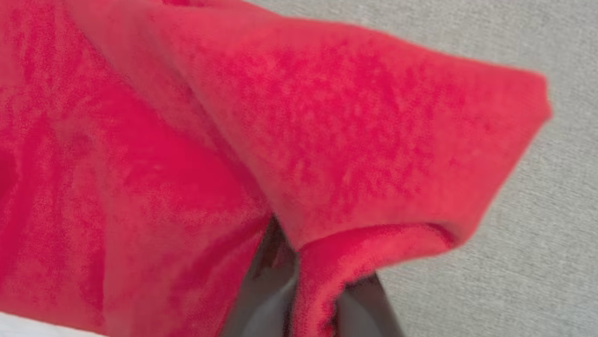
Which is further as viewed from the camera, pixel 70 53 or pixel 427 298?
pixel 427 298

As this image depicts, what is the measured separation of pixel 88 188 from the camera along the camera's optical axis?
17.1cm

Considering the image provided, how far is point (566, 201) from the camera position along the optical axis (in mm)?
234

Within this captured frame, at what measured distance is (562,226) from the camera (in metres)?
0.234

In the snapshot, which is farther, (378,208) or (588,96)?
(588,96)

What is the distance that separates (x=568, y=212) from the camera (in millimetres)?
235

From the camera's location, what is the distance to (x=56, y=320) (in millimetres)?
177

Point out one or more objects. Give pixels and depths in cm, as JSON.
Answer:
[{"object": "garment", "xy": [88, 148], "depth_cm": 16.7}]

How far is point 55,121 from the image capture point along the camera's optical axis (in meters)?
0.176

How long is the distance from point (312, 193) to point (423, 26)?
170 mm

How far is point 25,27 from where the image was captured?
176 mm

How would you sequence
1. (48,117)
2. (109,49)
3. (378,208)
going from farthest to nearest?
(48,117) > (109,49) > (378,208)

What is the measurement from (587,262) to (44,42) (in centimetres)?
29.1

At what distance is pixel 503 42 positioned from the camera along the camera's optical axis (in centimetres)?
23.3

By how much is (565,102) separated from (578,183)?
0.150 feet

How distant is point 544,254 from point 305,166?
0.198 meters

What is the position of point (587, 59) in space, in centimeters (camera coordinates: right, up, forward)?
(16.5, 6.3, 24.5)

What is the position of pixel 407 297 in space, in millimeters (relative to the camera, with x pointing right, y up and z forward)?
(55, -65, 216)
